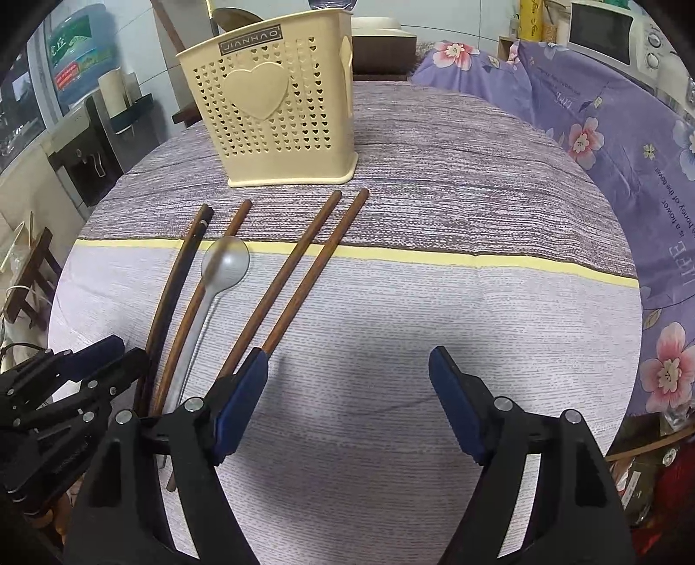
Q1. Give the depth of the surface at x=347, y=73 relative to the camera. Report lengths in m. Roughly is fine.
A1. That's 0.17 m.

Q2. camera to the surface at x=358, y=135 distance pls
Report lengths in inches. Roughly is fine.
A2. About 12 in.

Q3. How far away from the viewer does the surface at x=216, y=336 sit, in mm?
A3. 149 mm from the camera.

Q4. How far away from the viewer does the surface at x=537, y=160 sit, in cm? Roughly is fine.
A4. 24 cm from the camera.

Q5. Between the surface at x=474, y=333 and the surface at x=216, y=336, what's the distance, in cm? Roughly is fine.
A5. Approximately 15 cm.

